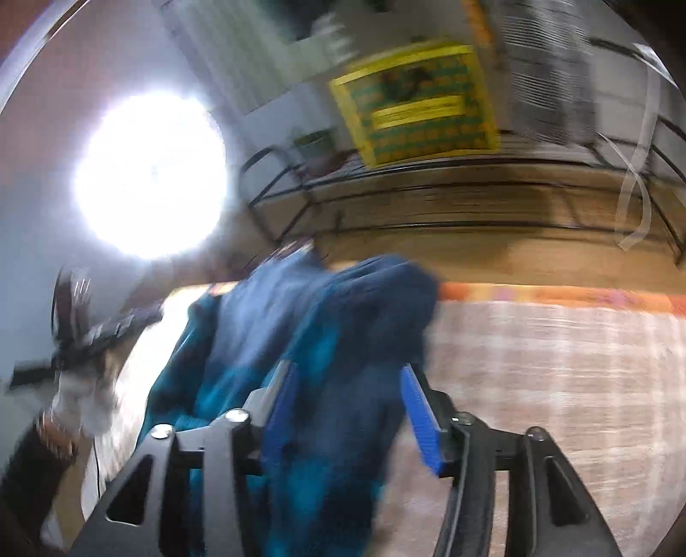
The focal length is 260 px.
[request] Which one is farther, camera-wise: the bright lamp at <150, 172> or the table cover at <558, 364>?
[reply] The bright lamp is the more distant one.
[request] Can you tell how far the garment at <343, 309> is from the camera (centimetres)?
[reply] 18.1 cm, roughly.
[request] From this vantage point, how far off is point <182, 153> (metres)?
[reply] That's 0.367 m.
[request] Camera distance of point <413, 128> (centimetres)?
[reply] Looks like 51.3 cm.
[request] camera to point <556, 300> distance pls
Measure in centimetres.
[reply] 15.7 cm, roughly.
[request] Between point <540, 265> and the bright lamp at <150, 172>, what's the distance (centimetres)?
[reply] Just about 92.3 cm.
